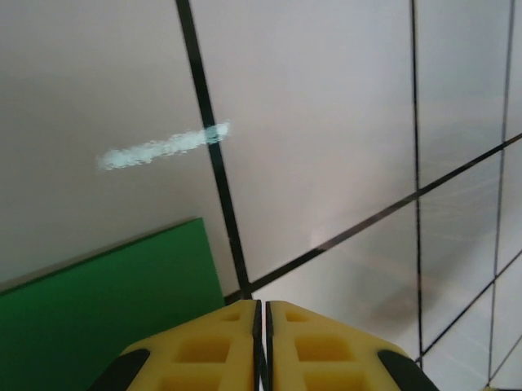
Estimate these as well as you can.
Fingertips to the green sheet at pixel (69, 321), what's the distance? I estimate 5.0 cm.
